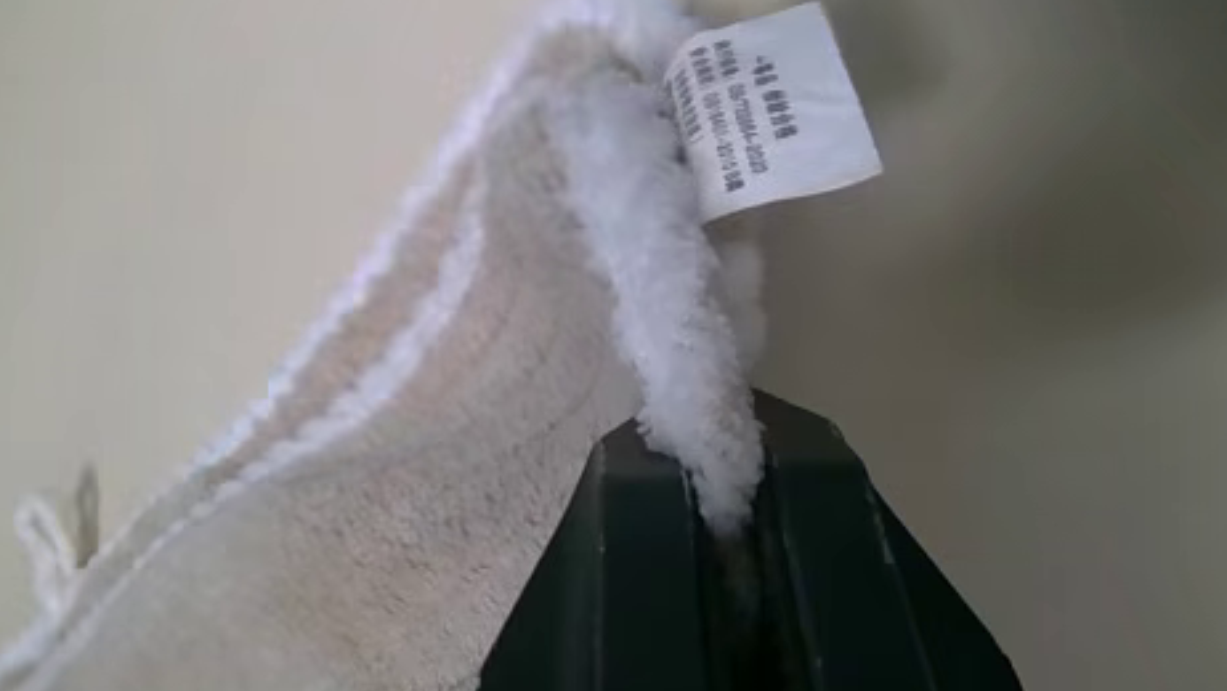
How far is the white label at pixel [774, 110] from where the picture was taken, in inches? Roughly 3.6 inches.
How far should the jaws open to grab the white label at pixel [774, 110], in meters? About 0.016 meters.
